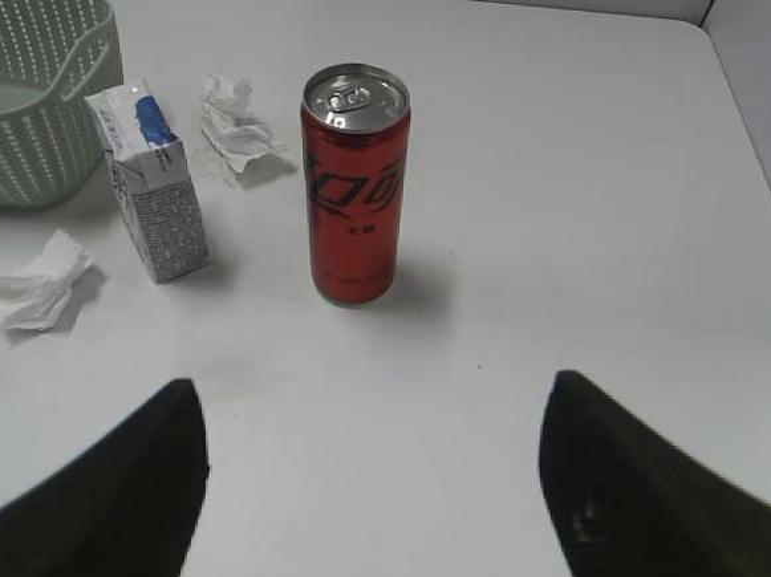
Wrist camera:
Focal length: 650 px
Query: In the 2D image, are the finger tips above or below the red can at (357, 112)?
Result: below
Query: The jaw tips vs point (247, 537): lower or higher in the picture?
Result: higher
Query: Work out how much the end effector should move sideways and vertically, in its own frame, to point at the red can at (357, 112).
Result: left by 6 mm / up by 24 mm
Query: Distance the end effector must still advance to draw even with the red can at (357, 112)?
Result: 220 mm
